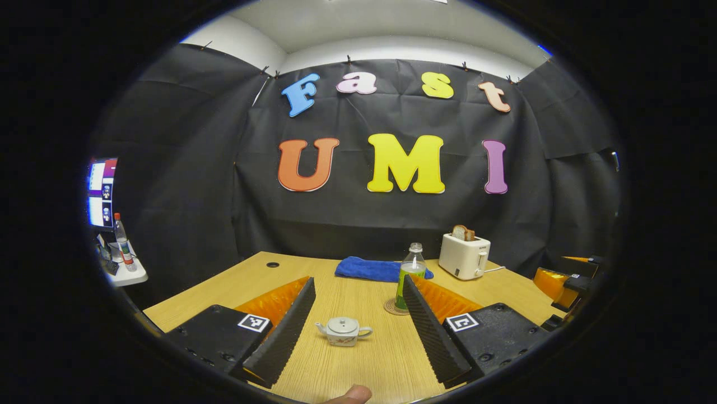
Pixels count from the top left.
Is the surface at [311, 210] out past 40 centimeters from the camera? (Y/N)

Y.

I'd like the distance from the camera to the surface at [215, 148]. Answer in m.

~0.640 meters.

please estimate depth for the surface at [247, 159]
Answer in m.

~0.780 meters.

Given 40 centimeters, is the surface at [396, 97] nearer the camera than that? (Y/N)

N.

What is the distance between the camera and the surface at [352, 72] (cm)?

~80.1 centimeters.

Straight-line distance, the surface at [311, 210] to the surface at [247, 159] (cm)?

~48.4 centimeters.

